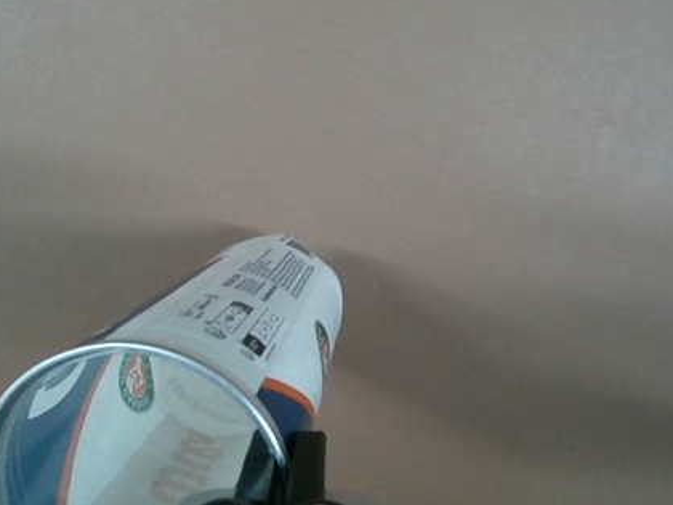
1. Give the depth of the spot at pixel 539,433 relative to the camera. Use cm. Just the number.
41.5
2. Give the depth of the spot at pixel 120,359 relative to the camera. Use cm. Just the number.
22.3
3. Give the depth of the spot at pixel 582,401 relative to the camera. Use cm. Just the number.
41.2
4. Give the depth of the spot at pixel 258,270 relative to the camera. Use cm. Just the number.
23.1
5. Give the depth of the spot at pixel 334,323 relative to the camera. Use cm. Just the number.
26.9
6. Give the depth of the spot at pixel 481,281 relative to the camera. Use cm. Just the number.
39.6
